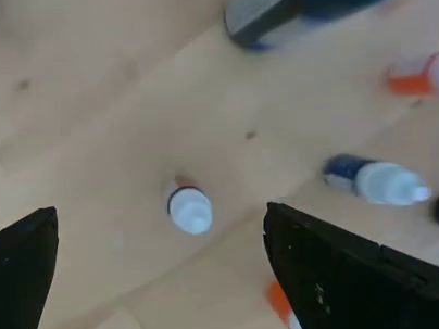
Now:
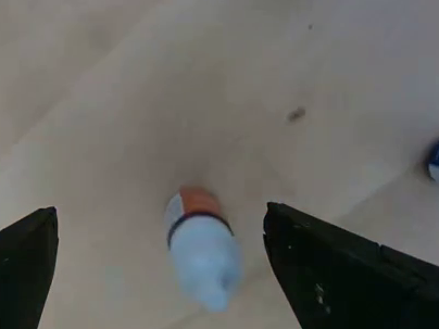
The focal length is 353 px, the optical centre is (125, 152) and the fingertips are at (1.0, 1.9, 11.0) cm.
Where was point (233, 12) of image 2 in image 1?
[216, 69]
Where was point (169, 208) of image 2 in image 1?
[167, 186]
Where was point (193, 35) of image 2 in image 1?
[190, 80]
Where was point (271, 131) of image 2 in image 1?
[233, 145]
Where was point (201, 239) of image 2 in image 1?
[189, 203]
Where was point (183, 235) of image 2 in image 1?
[177, 201]
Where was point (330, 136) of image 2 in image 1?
[270, 150]
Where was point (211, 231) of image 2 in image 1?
[195, 199]
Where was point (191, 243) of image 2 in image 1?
[182, 207]
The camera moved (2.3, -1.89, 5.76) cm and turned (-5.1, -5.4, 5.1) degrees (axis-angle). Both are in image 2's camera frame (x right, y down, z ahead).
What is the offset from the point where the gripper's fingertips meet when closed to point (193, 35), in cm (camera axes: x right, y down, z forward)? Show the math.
Same point in image 1: (190, 80)
Lens distortion: small
Without the rotation = (190, 80) rotated by (5.1, 5.4, -5.1) degrees = (219, 37)
Disparity in x = 219 - 193 = 26 px
Pixels from centre = 219 - 125 = 94 px
Depth = (focal length * move right - pixels from centre * move ahead) / disparity = (353 * 2.3 - 94 * 5.76) / 26 = (811.9 - 541.44) / 26 = 270.46 / 26 = 10.4 cm
Right of the camera = (x - centre x) * depth / focal length = (193 - 125) * 10.4 / 353 = 2.0 cm
Down from the camera = (y - centre y) * depth / focal length = (35 - 152) * 10.4 / 353 = -3.4 cm
From the fingertips = (right, down, depth) - fingertips = (2.0, -3.4, 10.4) - (1.0, 1.9, 11.0) = (1.0, -5.3, -0.6) cm
Between the fingers? no
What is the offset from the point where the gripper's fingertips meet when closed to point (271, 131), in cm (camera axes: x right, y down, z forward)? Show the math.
Same point in image 1: (233, 145)
Lens distortion: small
Without the rotation = (233, 145) rotated by (5.1, 5.4, -5.1) degrees = (269, 101)
Disparity in y = 101 - 131 = -30 px
Pixels from centre = 101 - 152 = -51 px
Depth = (focal length * move down - pixels from centre * move ahead) / disparity = (353 * (-1.89) - (-51) * 5.76) / (-30) = (-667.17 - (-293.76)) / (-30) = -373.41 / (-30) = 12.4 cm
Right of the camera = (x - centre x) * depth / focal length = (271 - 125) * 12.4 / 353 = 5.1 cm
Down from the camera = (y - centre y) * depth / focal length = (131 - 152) * 12.4 / 353 = -0.7 cm
From the fingertips = (right, down, depth) - fingertips = (5.1, -0.7, 12.4) - (1.0, 1.9, 11.0) = (4.1, -2.6, 1.4) cm
Between the fingers? no
